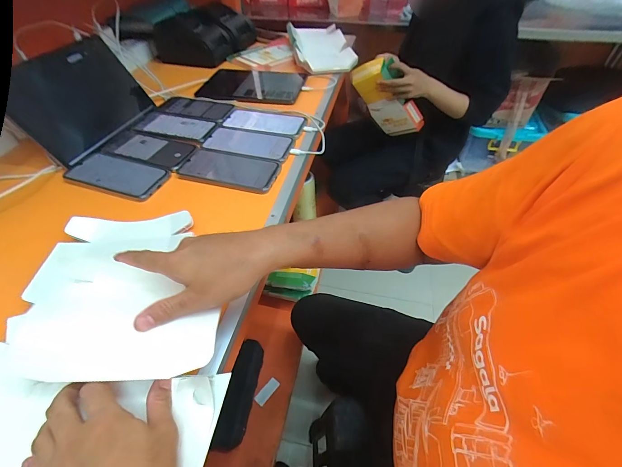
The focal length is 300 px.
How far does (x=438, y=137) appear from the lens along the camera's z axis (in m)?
1.05

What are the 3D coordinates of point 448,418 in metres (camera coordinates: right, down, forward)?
(0.125, 0.167, 0.276)

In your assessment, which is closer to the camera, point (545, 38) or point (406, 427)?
point (406, 427)

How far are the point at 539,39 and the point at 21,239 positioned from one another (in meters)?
1.93

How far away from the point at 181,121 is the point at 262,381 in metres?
0.74

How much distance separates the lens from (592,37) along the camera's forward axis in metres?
1.43

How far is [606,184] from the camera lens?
0.643 feet

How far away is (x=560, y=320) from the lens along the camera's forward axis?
0.20 metres

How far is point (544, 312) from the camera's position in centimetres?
21.4

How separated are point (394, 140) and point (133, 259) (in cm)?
97.4

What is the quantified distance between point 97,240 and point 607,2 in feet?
7.55

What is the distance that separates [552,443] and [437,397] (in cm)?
13.3

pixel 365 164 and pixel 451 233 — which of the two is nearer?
pixel 451 233

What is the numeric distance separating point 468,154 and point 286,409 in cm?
156.0

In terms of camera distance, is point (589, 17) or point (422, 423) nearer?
point (422, 423)

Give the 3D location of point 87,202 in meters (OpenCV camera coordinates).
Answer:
(-0.383, -0.053, 0.522)

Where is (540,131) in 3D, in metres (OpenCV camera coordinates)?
(1.197, -0.529, 1.587)

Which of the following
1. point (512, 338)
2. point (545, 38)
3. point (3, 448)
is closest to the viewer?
point (512, 338)

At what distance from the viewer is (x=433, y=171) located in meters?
1.12

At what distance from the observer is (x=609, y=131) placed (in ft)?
0.67

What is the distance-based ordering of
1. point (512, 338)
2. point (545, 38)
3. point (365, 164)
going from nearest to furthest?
point (512, 338) → point (365, 164) → point (545, 38)

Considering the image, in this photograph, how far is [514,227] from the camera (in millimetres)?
257

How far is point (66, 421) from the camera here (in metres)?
0.24
